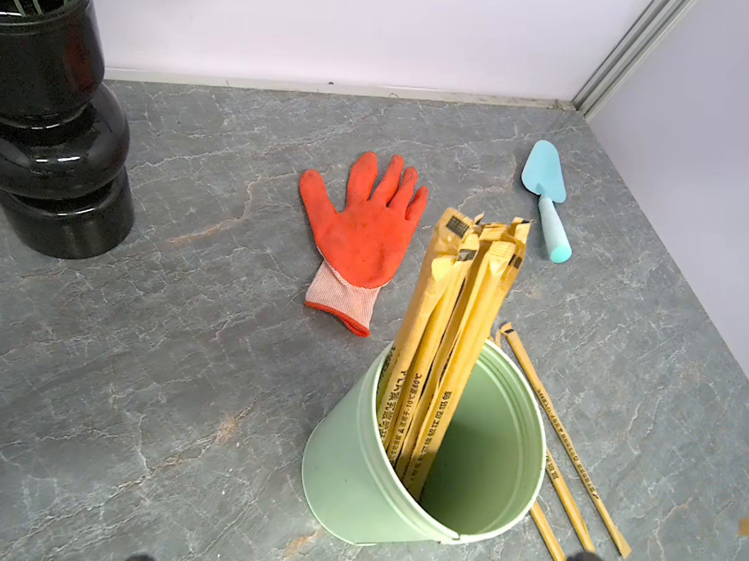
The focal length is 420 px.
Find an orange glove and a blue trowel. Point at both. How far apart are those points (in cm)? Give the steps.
Orange glove: pixel (362, 237), depth ≈ 43.7 cm
Blue trowel: pixel (543, 167), depth ≈ 59.6 cm
Gap in the image plane ≈ 29.2 cm
Depth gap = 59.6 − 43.7 = 15.9 cm
Straight-line distance = √(gap in the image plane² + depth gap²) = √(29.2² + 15.9²) = 33.2 cm
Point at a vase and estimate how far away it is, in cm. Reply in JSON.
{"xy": [35, 126], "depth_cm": 25.0}
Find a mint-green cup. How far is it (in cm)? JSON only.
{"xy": [490, 462], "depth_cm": 24.0}
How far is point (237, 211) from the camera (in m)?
0.413
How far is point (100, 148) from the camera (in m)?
0.282
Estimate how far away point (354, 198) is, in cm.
45.8
